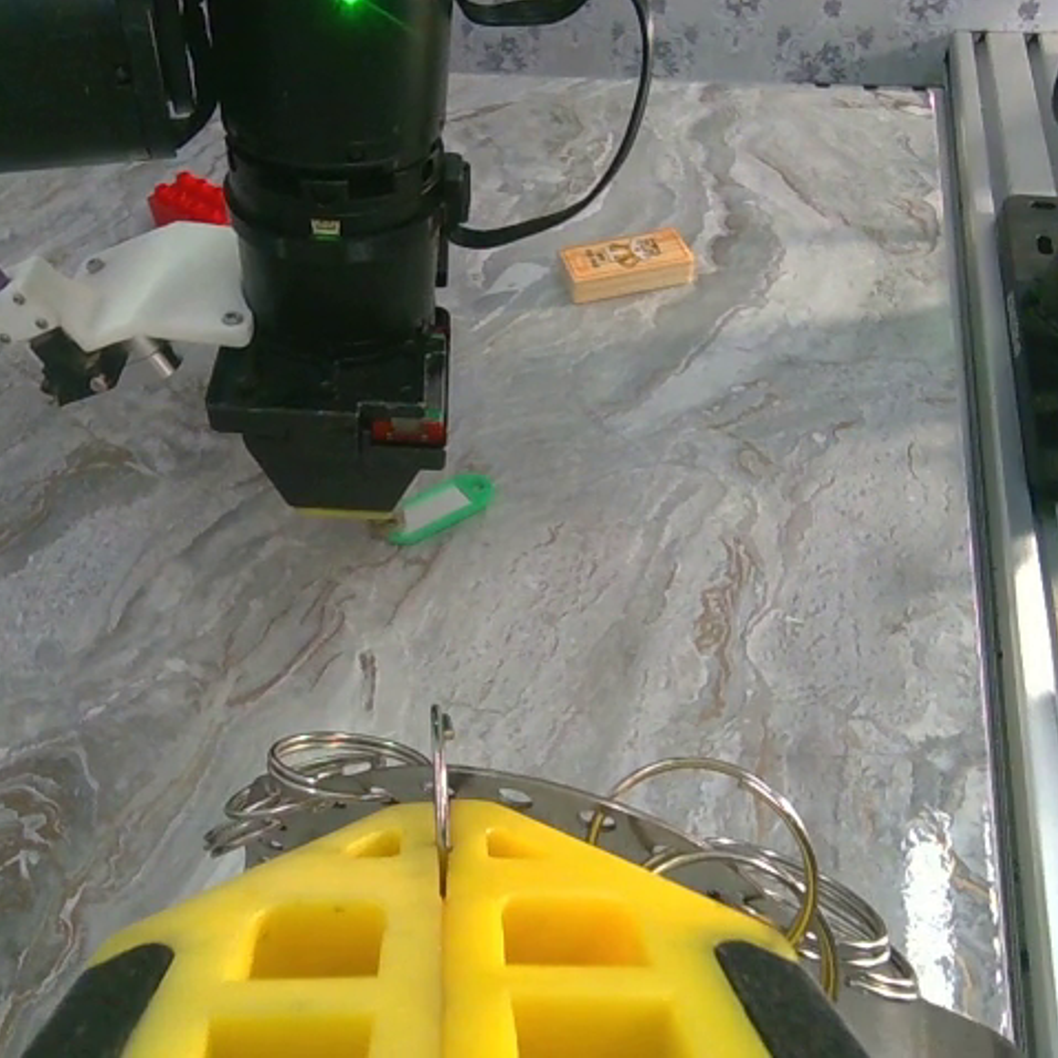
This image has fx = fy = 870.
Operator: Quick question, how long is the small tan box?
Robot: It measures roughly 62 mm.
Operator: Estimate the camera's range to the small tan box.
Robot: Estimated at 415 mm.
